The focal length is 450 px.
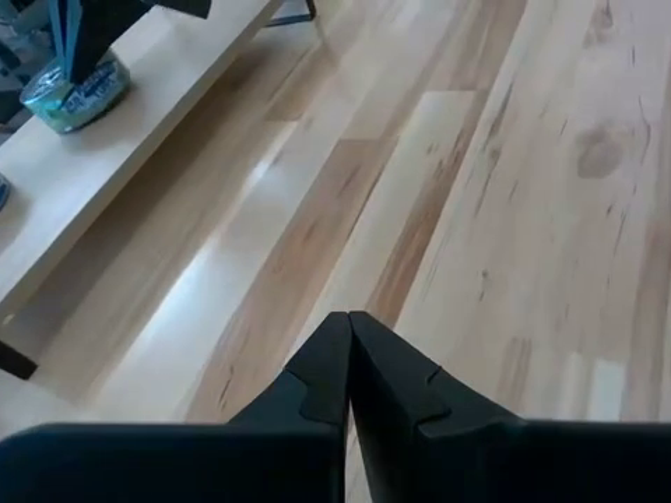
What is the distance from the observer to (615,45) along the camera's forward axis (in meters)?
0.28

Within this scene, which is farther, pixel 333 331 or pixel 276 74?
pixel 276 74

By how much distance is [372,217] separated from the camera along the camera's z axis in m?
0.26

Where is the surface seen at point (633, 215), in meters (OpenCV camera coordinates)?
(0.130, -0.016, 0.205)

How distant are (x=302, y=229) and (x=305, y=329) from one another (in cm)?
6.8

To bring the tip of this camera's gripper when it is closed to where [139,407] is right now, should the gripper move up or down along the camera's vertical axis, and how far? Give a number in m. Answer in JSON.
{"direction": "down", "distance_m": 0.060}

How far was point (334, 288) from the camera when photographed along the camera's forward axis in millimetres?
234

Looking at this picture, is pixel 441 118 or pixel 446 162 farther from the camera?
pixel 441 118

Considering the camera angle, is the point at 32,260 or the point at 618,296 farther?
the point at 32,260

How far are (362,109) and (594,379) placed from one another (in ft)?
0.74

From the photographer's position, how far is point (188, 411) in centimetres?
21.6

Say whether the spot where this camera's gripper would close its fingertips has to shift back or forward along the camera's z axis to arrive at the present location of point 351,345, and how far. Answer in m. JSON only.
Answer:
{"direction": "back", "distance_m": 0.024}

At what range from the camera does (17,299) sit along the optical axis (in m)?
0.26

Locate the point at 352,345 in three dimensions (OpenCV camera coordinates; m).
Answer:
(0.003, 0.018, 0.086)

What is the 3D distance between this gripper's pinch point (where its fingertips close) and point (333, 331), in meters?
0.02

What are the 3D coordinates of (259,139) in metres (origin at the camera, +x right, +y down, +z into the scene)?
(-0.059, -0.086, 0.345)

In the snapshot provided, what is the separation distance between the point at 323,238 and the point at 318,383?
191mm

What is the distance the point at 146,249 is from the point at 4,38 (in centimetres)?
414.3

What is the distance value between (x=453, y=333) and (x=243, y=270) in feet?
0.41

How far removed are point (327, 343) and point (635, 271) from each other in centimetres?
16.1

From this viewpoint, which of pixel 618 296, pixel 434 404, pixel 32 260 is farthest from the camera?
pixel 32 260

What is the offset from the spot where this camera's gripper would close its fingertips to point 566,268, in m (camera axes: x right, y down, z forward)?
(0.095, -0.013, 0.089)

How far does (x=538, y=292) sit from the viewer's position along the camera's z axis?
197 mm

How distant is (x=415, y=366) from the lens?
7.6cm

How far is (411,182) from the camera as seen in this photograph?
263 mm

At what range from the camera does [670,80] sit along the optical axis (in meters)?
0.25

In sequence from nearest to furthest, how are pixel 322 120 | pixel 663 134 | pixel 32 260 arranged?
pixel 663 134 < pixel 32 260 < pixel 322 120
